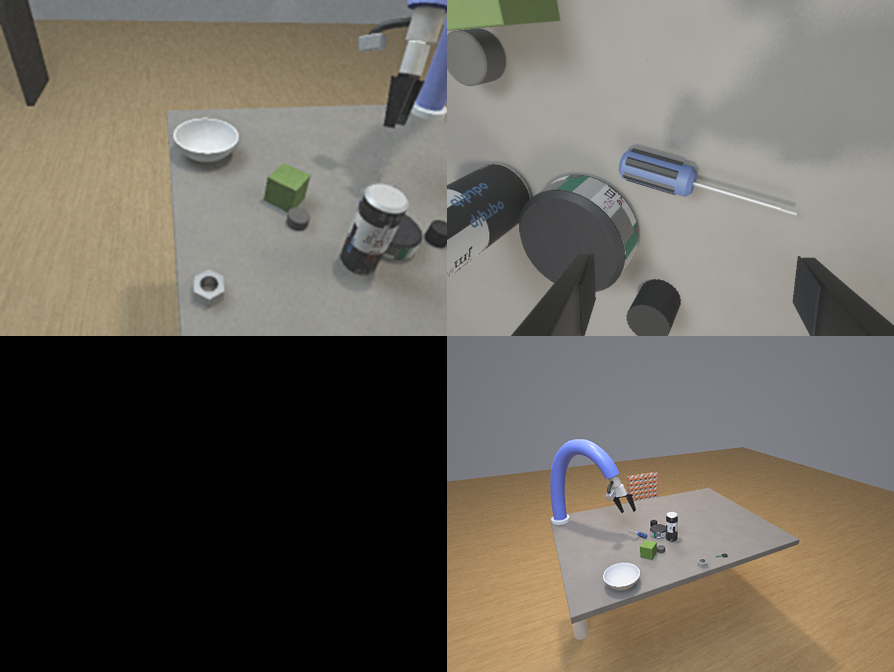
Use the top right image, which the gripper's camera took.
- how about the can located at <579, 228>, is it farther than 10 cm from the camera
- Yes
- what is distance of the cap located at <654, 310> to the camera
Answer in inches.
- 11 in
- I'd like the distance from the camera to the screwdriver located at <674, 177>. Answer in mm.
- 241 mm
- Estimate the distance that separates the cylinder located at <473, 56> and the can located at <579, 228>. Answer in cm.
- 13 cm
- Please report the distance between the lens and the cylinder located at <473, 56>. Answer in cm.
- 25 cm
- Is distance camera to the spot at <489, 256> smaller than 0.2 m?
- No
